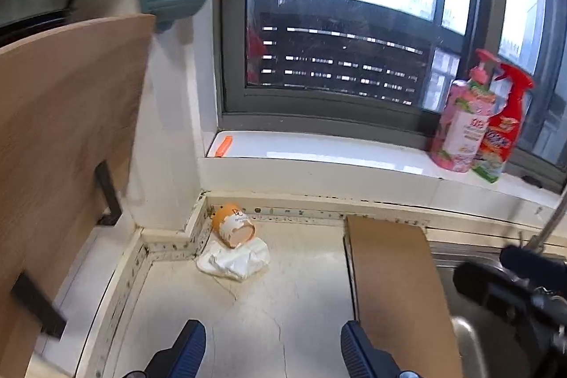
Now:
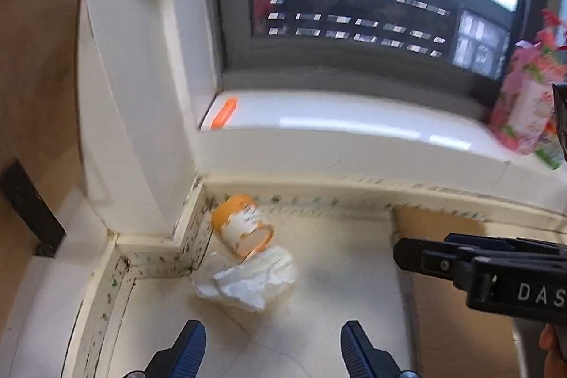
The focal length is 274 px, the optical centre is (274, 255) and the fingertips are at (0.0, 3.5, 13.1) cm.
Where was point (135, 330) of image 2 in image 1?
[150, 297]
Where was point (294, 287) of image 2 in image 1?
[268, 266]
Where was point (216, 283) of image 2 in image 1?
[214, 261]
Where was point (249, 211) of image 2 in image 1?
[238, 215]
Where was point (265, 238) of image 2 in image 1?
[249, 235]
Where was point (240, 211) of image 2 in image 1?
[232, 214]
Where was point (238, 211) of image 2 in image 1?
[231, 214]
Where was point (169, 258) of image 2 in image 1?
[180, 246]
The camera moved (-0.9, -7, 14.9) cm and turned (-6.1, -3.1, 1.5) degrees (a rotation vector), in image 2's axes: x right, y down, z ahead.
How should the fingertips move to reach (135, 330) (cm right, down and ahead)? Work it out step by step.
Match in image 1: (150, 297)
Lens distortion: too large to triangulate
Depth by eye ≈ 30.6 cm
Right of the camera ≈ -17.7 cm
Down from the camera ≈ 9.6 cm
Offset = (right, down, depth) - fingertips = (-17.7, 9.6, 30.6) - (0.0, 3.5, 13.1) = (-17.7, 6.1, 17.5) cm
Between the fingers? no
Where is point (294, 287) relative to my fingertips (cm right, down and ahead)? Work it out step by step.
Match in image 1: (268, 266)
Lens distortion: small
With the camera's turn undone = (268, 266) rotated by (6.1, 3.1, -1.5) degrees = (283, 237)
Parallax in y = 237 - 287 = -50 px
Pixels from centre = 237 - 255 = -18 px
Depth = (focal length × move down - pixels from centre × move ahead) / parallax = (274 × (-7) - (-18) × 14.9) / (-50) = (-1918 - (-268.2)) / (-50) = -1649.8 / (-50) = 33.0 cm
Right of the camera = (x - centre x) × depth / focal length = (294 - 274) × 33.0 / 274 = 2.4 cm
Down from the camera = (y - centre y) × depth / focal length = (287 - 255) × 33.0 / 274 = 3.9 cm
Offset = (right, down, depth) - fingertips = (2.4, 3.9, 33.0) - (0.0, 3.5, 13.1) = (2.4, 0.4, 19.9) cm
Between the fingers? no
